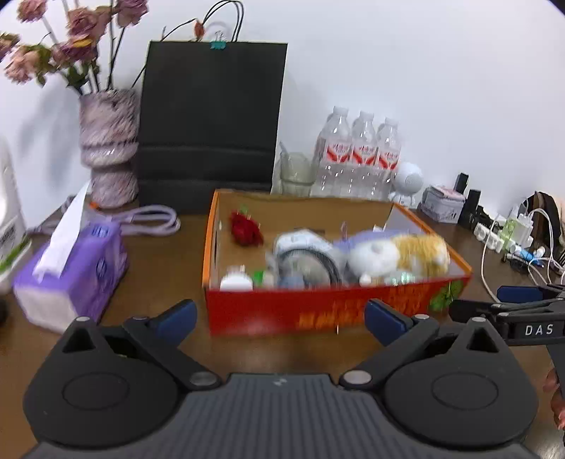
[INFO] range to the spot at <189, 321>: 12 cm
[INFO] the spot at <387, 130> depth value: 53 cm
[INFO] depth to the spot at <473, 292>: 36 cm
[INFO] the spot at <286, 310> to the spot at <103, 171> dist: 45 cm
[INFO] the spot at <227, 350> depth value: 24 cm
